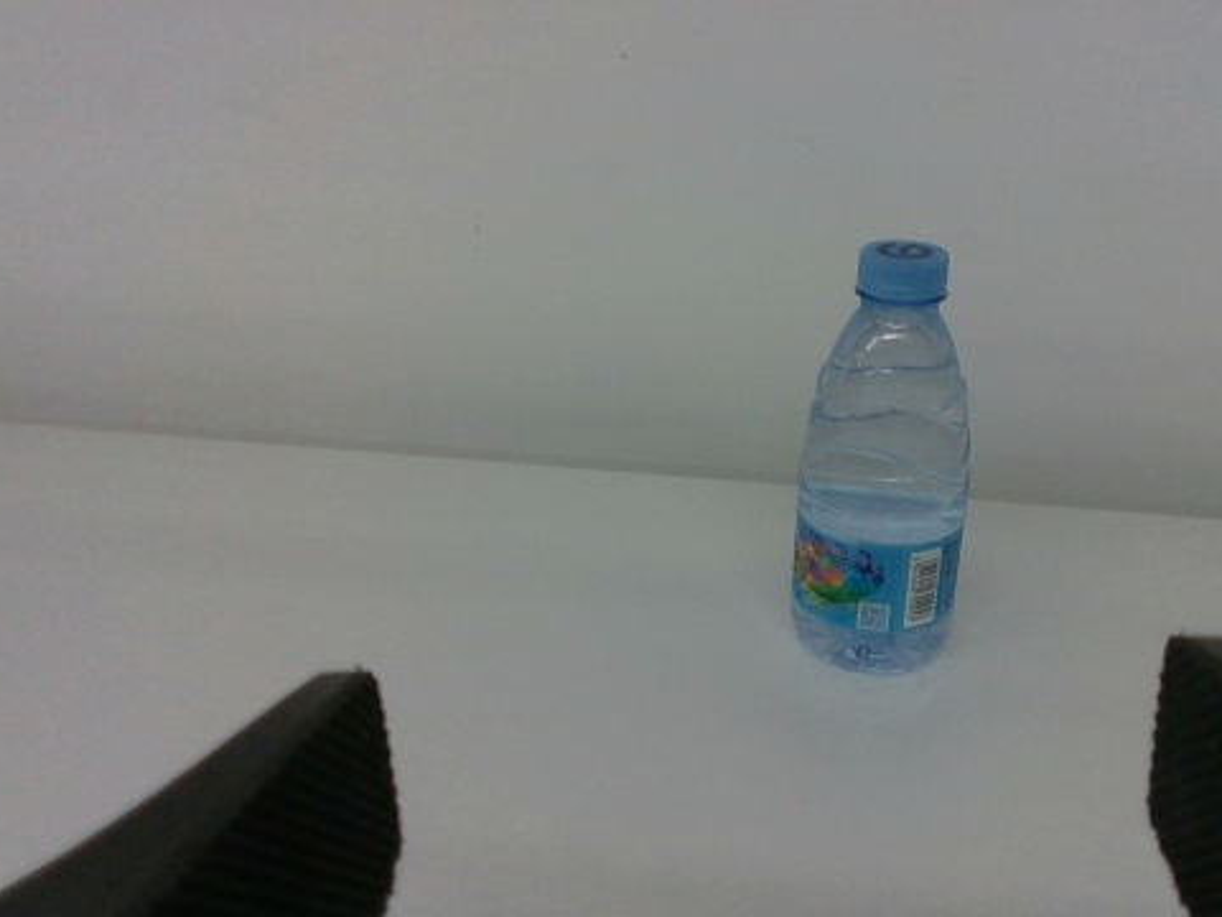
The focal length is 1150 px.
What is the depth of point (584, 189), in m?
0.626
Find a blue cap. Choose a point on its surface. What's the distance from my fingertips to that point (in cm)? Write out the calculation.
Where the fingertips would meet: pixel (785, 774), depth ~ 11.9 cm
Blue cap: pixel (899, 266), depth ~ 43.0 cm
Forward = object depth - fingertip depth = 43.0 - 11.9 = 31.1 cm
Right of the fingertips ~ 6.2 cm
Down from the fingertips ~ -10.6 cm
Straight-line distance = sqrt(forward**2 + right**2 + down**2) = sqrt(31.1**2 + 6.2**2 + (-10.6)**2) = 33.4 cm
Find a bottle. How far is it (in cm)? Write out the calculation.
Location: (882, 487)
Opposite edges: (870, 671), (901, 239)
Size in pixels = sqrt((901 - 870)**2 + (671 - 239)**2) = 433 px
True size ~ 17.3 cm
Depth = focal length * true size / size in pixels = 1150 * 17.3 / 433 = 45.9 cm
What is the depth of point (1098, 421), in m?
0.655
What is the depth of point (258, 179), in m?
0.636
